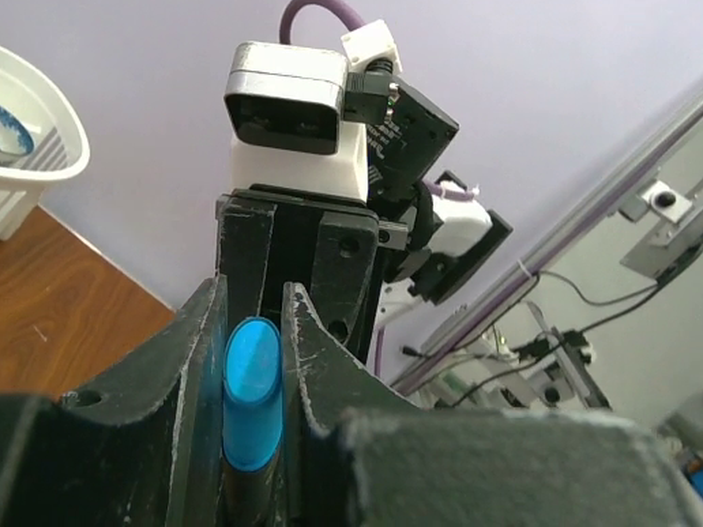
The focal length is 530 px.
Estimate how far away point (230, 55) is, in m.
0.808
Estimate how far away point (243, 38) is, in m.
0.800
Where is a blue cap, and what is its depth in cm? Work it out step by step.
Pixel: (252, 369)
Endpoints: (252, 317), (252, 470)
Size in pixels = 470 - 317 = 153 px
Real size ≈ 4.1 cm
Depth = focal length × real size / size in pixels = 530 × 4.1 / 153 = 14.2 cm
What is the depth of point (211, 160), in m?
0.856
